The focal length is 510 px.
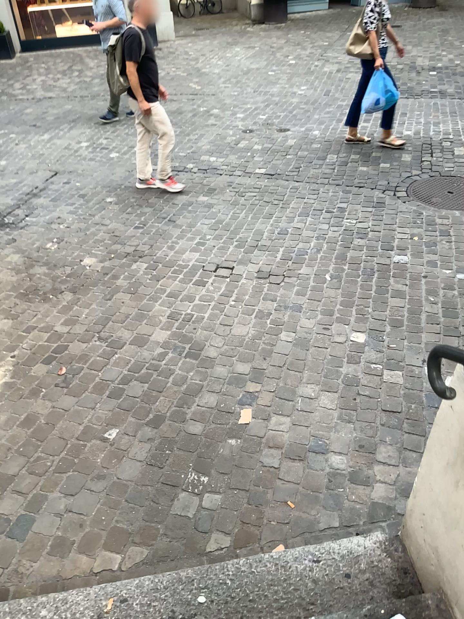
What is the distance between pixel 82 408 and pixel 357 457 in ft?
4.46

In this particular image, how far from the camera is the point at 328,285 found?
3469 millimetres

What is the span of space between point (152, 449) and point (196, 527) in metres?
0.45

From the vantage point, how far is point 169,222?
439 centimetres

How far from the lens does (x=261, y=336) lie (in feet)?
9.98

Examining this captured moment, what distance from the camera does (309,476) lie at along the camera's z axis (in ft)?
7.26

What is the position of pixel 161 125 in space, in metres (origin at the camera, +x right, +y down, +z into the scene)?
(-0.63, -1.61, 4.68)

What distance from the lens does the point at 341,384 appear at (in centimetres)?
267

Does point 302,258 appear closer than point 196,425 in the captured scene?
No

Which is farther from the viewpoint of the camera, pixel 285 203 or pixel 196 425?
pixel 285 203

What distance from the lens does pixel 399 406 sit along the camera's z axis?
2.52m

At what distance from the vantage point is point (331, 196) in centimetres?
473

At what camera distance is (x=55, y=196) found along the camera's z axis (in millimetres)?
4988

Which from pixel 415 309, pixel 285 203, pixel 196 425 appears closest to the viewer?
pixel 196 425

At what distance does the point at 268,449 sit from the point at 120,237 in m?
2.46

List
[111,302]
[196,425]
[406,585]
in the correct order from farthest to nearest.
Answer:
[111,302], [196,425], [406,585]

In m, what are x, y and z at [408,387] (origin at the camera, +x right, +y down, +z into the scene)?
(0.90, 0.43, 2.62)

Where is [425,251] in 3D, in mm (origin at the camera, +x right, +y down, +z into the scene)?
(1425, -376, 3771)

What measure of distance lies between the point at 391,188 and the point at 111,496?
12.6 ft

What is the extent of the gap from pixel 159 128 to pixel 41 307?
2.14 metres

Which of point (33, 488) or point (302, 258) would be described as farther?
point (302, 258)

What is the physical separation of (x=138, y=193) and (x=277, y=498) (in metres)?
3.54

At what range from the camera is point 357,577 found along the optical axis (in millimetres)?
1718
